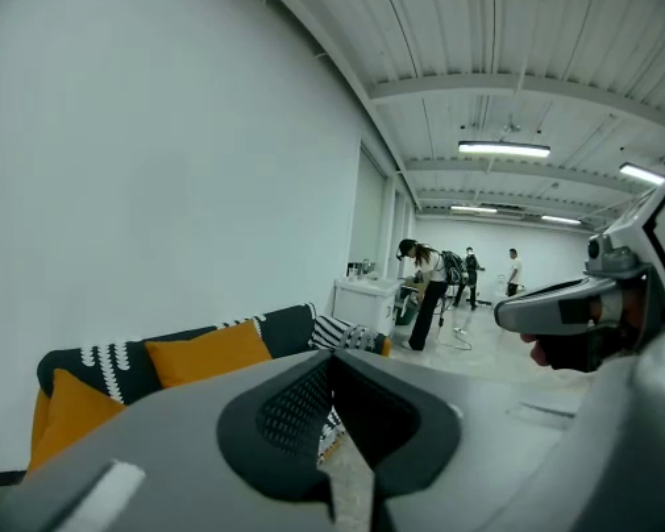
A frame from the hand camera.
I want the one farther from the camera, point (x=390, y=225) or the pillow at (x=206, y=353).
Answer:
I think point (x=390, y=225).
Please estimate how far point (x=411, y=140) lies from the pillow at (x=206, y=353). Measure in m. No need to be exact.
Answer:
I get 3.44 meters.
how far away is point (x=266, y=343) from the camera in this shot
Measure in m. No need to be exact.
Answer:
Close to 1.10 meters.
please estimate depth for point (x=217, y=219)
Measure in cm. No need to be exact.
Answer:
88 centimeters, roughly.
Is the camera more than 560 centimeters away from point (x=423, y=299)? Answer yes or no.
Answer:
No
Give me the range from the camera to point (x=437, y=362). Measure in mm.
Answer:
Maybe 2070 millimeters.
